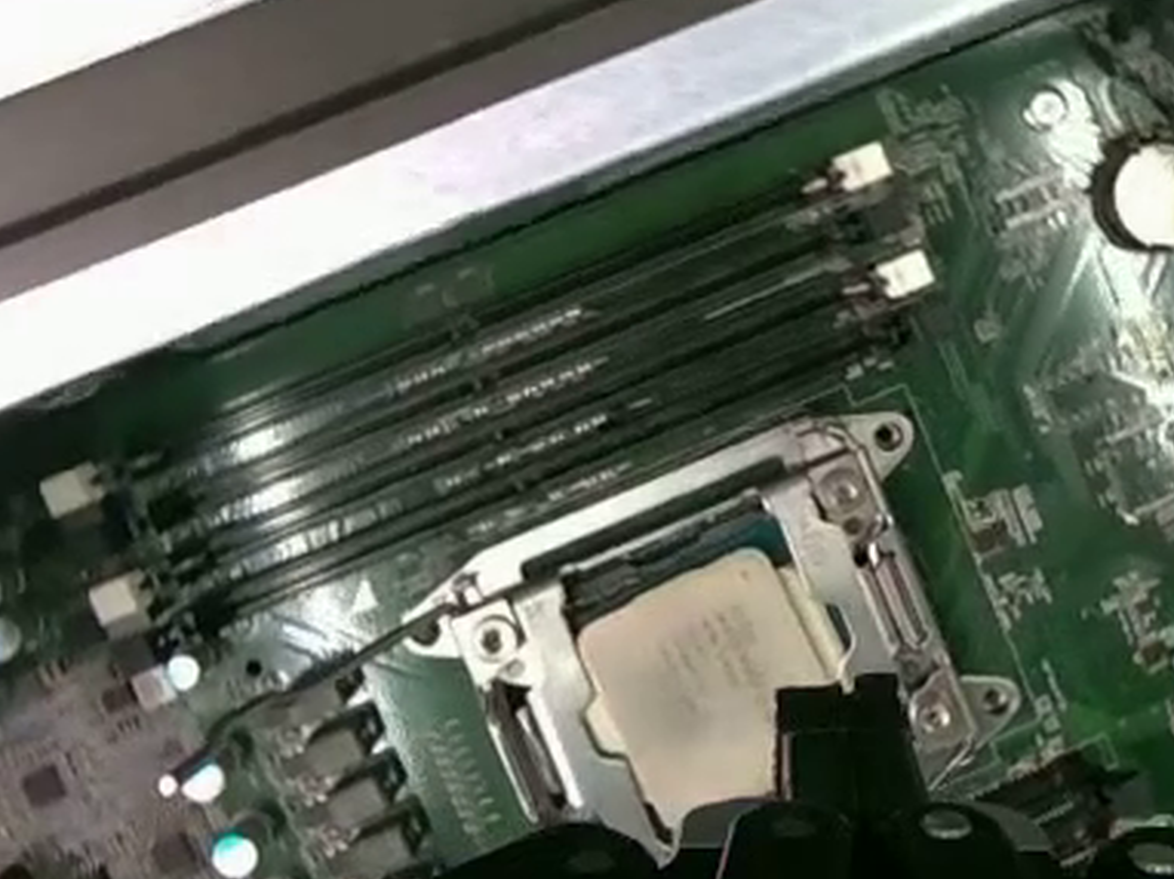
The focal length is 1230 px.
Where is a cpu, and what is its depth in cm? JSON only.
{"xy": [702, 665], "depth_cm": 22.3}
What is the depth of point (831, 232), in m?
0.23
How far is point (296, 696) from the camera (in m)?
0.22
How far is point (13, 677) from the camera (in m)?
0.22
